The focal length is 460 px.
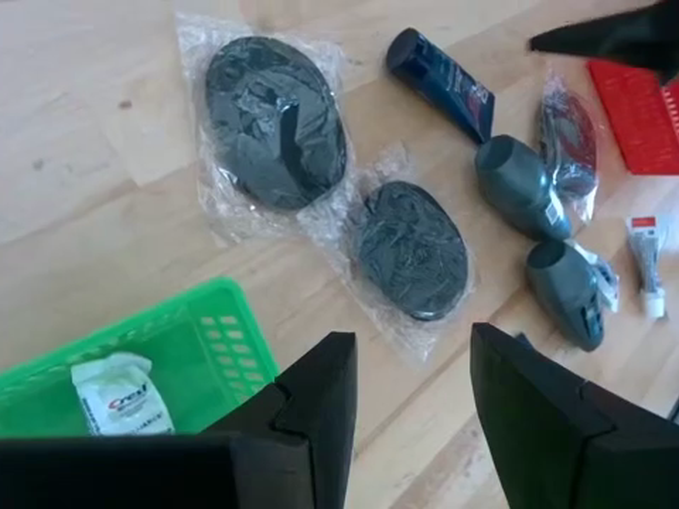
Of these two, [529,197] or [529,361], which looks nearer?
[529,361]

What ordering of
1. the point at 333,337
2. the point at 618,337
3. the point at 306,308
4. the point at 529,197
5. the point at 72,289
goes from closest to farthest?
the point at 333,337 < the point at 72,289 < the point at 306,308 < the point at 529,197 < the point at 618,337

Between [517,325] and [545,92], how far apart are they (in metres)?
0.20

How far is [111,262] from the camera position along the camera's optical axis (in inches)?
8.80

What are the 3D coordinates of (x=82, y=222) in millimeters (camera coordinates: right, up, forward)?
(-119, 15, 219)

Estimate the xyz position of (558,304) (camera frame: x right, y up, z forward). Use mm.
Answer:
(166, -38, 336)

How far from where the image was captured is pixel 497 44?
363 millimetres

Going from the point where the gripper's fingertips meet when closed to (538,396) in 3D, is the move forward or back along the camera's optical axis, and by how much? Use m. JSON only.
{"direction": "back", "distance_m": 0.039}

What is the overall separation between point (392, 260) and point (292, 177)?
0.08 metres

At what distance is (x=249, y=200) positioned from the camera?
25.4 centimetres

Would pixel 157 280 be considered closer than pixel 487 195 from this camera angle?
Yes

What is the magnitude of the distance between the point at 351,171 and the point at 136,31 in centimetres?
13.5

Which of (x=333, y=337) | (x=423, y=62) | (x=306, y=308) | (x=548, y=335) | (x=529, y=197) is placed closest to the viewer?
(x=333, y=337)

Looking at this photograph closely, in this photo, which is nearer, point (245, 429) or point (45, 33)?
point (245, 429)

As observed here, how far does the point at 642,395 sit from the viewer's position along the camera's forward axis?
1.409ft

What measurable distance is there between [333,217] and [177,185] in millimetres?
88

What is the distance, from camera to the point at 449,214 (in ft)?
1.07

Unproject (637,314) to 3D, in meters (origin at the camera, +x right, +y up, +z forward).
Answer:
(0.296, -0.060, 0.433)

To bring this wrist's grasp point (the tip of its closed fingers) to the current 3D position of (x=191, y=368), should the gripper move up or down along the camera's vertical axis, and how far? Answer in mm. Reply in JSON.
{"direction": "down", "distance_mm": 37}

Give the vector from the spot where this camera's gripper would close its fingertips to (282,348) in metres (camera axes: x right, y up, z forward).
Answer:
(-0.049, -0.033, 0.152)

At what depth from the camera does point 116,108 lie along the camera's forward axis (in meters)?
0.23

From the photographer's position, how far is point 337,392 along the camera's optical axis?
7.6 centimetres

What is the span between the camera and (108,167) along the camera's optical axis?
0.741 ft

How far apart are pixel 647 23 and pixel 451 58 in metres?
0.12

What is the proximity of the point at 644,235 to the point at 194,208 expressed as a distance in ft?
1.35

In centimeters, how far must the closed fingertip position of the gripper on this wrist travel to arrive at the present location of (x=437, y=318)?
20.7

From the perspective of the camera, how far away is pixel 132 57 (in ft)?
0.77
